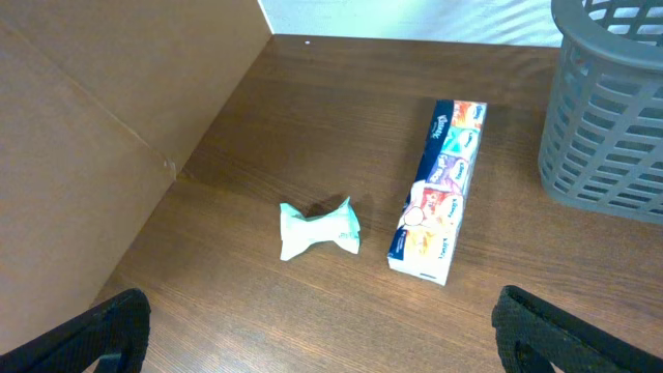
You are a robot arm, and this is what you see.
### Which side of the image, left or right, is farther from the basket at [602, 140]?
left

### Does the part of the basket at [602, 140] lie within pixel columns width / 2 to width?
yes

